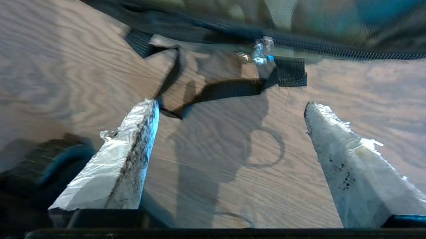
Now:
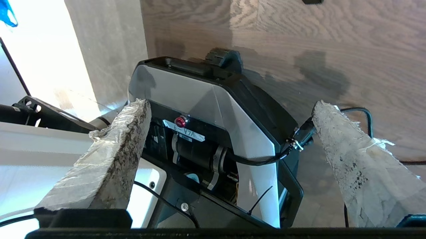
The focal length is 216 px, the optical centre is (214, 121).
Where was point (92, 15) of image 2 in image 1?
out of view
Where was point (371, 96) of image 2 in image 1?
[250, 215]
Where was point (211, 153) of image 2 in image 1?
out of view
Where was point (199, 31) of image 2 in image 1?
[29, 123]
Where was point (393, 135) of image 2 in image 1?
out of view
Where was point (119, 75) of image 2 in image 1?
out of view
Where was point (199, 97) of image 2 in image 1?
out of view
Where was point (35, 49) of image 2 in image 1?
out of view
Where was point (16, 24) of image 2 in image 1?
out of view
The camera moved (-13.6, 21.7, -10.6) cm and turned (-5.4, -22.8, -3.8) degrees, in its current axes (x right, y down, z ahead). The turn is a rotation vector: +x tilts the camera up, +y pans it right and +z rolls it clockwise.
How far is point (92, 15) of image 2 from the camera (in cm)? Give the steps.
Match in image 1: out of view, so can't triangulate
Depth by eye: about 92.6 cm
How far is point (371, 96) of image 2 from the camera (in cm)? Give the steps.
Match in image 1: (250, 215)
Lens distortion: small
With the camera's turn undone = (250, 215) rotated by (5.4, 22.8, 3.8) degrees = (340, 209)
Disparity in y = 209 - 96 = 113 px
Pixels from centre = 209 - 121 = 88 px
Depth = (focal length * move down - pixels from centre * move ahead) / disparity = (216 * 21.7 - 88 * (-10.6)) / 113 = (4687.2 - (-932.8)) / 113 = 5620 / 113 = 49.7 cm
